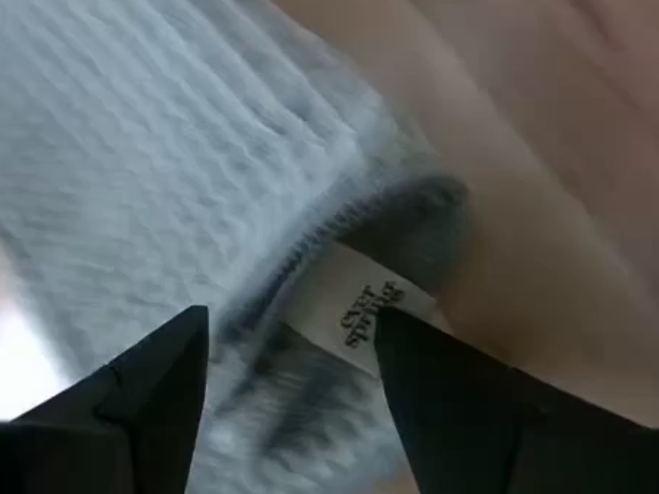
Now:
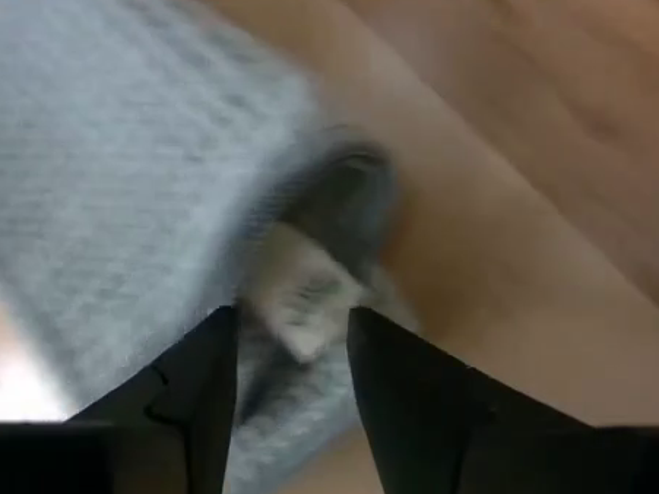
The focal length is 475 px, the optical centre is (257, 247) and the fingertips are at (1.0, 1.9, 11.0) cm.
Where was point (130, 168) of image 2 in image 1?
[173, 169]
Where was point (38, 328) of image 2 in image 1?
[58, 327]
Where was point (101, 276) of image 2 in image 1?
[131, 281]
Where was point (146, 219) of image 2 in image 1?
[185, 226]
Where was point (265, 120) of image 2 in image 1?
[332, 137]
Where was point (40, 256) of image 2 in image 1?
[65, 250]
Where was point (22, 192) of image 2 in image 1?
[51, 181]
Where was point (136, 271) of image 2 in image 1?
[170, 279]
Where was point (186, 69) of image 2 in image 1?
[245, 69]
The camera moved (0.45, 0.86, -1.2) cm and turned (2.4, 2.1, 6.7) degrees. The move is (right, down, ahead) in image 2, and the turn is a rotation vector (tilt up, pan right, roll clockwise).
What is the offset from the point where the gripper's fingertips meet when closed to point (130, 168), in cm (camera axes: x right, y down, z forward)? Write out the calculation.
In image 1: (173, 169)
Lens distortion: small
Without the rotation = (173, 169) rotated by (-2.4, -2.1, -6.7) degrees = (148, 200)
Parallax in y = 200 − 168 = 32 px
Pixels from centre = 200 − 247 = -47 px
Depth = (focal length × move down − pixels from centre × move ahead) / parallax = (475 × 0.86 − (-47) × (-1.2)) / 32 = (408.5 − 56.4) / 32 = 352.1 / 32 = 11.0 cm
Right of the camera = (x − centre x) × depth / focal length = (130 − 257) × 11.0 / 475 = -2.9 cm
Down from the camera = (y − centre y) × depth / focal length = (168 − 247) × 11.0 / 475 = -1.8 cm
Offset = (right, down, depth) − fingertips = (-2.9, -1.8, 11.0) − (1.0, 1.9, 11.0) = (-3.9, -3.7, 0.0) cm
If I closed now, would that point be between the fingertips? no
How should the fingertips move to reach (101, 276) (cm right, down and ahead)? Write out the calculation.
In image 1: (131, 281)
Lens distortion: small
Without the rotation = (131, 281) rotated by (-2.4, -2.1, -6.7) degrees = (118, 317)
Parallax in y = 317 − 276 = 41 px
Pixels from centre = 317 − 247 = 70 px
Depth = (focal length × move down − pixels from centre × move ahead) / parallax = (475 × 0.86 − 70 × (-1.2)) / 41 = (408.5 − (-84)) / 41 = 492.5 / 41 = 12.0 cm
Right of the camera = (x − centre x) × depth / focal length = (101 − 257) × 12.0 / 475 = -3.9 cm
Down from the camera = (y − centre y) × depth / focal length = (276 − 247) × 12.0 / 475 = 0.7 cm
Offset = (right, down, depth) − fingertips = (-3.9, 0.7, 12.0) − (1.0, 1.9, 11.0) = (-4.9, -1.2, 1.0) cm
If I closed now, would that point be between the fingertips? maybe
